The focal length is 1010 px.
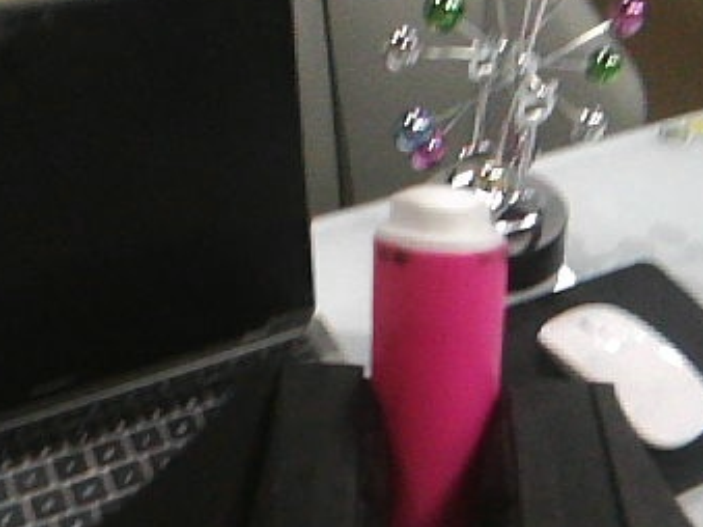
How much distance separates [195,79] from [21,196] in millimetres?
102

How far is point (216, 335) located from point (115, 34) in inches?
7.33

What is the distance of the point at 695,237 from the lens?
0.70 m

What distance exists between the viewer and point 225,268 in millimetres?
581

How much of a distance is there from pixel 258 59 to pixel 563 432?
45.4 cm

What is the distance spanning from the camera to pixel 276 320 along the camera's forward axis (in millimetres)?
610

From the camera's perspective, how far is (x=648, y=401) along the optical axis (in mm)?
548

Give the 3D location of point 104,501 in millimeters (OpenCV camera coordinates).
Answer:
(-119, 115, 514)

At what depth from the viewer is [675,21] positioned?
4.747ft

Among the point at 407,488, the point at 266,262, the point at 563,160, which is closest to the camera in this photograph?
the point at 407,488

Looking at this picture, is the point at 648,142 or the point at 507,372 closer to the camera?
the point at 507,372

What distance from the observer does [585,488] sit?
0.09 m

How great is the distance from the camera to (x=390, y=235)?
0.10 meters

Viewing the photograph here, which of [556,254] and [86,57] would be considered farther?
[556,254]

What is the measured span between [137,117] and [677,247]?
377 millimetres

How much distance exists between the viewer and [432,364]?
10.4cm

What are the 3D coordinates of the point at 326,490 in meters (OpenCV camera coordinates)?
(-0.002, 0.020, 0.094)

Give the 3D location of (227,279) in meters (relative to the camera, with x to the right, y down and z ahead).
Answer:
(-0.070, 0.009, 0.584)

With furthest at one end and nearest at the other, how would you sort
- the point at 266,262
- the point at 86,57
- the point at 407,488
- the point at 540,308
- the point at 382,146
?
the point at 382,146 > the point at 540,308 > the point at 266,262 > the point at 86,57 > the point at 407,488

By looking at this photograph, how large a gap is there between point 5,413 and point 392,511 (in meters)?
0.49

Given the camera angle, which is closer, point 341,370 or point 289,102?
point 341,370

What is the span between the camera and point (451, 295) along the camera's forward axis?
0.10 metres
